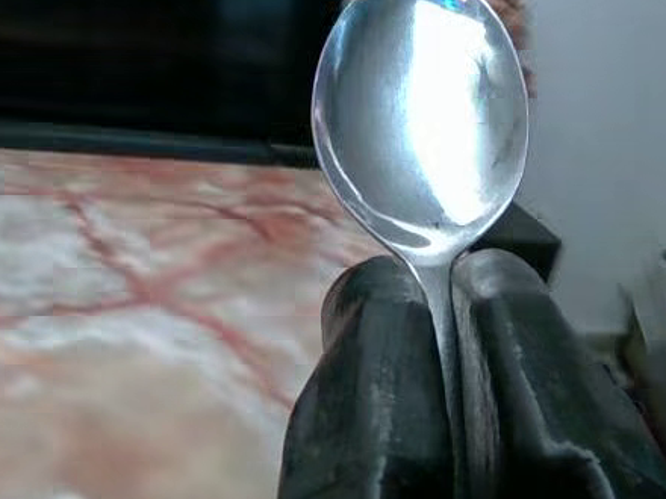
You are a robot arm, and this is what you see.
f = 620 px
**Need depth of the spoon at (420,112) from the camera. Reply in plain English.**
The range from the camera to the spoon at (420,112) is 111 mm.

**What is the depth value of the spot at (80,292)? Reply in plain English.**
The estimated depth of the spot at (80,292) from the camera is 441 mm.

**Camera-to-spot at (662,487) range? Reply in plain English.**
The camera sees the spot at (662,487) at a depth of 65 mm.

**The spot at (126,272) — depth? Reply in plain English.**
The depth at the spot at (126,272) is 476 mm.

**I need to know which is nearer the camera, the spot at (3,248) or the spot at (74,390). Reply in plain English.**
Comparing the spot at (3,248) with the spot at (74,390), the nearer to the camera is the spot at (74,390).

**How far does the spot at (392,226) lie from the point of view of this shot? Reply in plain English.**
From the look of it, the spot at (392,226) is 108 mm from the camera.

